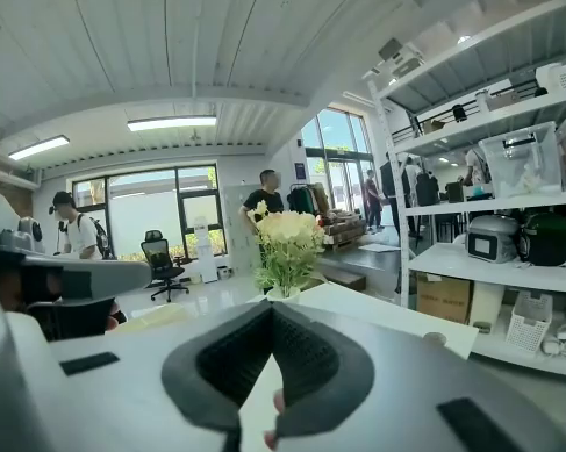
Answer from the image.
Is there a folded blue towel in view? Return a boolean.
false
Estimate the camera's range to the spot at pixel (344, 267).
Looks like 2.43 m.
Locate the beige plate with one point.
The camera can't see the beige plate from here.
I'm trying to figure out if the spot at pixel (194, 162) or the flowers is closer to the camera. Which?
Closer: the flowers
